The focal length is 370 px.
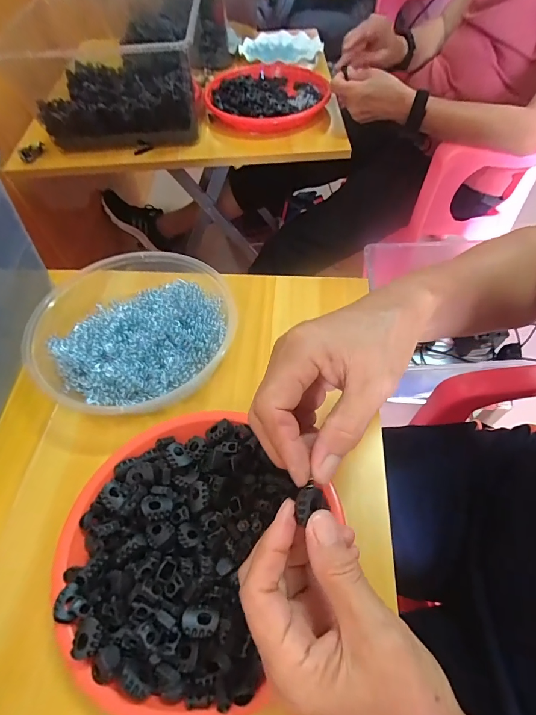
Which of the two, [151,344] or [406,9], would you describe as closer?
[151,344]

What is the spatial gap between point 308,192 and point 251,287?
2.761ft

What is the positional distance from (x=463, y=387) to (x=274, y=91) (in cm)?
68.9

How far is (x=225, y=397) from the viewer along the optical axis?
353 mm

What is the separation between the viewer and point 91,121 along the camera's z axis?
2.192 feet

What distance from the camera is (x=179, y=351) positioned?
14.02 inches

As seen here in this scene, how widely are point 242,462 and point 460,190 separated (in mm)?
735

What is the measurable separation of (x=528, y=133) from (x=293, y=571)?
760 mm

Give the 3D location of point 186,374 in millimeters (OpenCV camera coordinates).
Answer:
(-74, 18, 350)

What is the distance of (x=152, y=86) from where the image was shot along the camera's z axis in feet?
2.484

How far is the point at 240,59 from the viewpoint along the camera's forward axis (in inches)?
35.00

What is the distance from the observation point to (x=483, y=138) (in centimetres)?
62.1

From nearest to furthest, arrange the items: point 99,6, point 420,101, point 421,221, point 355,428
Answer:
point 355,428 → point 420,101 → point 421,221 → point 99,6

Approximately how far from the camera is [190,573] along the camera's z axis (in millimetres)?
230

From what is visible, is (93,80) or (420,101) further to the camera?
(93,80)

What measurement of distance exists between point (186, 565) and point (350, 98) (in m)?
0.717

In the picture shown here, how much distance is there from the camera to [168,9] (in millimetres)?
885

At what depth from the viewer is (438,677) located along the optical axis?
0.152m

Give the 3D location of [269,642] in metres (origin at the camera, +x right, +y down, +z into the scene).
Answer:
(0.001, 0.130, 0.159)

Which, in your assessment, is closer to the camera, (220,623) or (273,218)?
(220,623)

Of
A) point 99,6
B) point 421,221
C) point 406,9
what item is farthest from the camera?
point 406,9

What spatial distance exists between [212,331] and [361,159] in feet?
1.891

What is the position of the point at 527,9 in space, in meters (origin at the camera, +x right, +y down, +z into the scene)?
(0.422, -0.557, 0.605)
